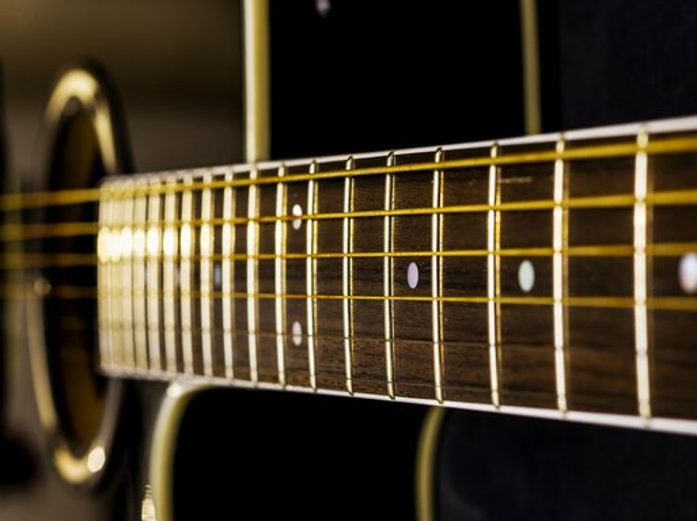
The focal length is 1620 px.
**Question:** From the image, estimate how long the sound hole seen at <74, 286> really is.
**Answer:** 9.3 cm.

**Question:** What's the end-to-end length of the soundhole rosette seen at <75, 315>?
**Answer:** 11.1 cm.

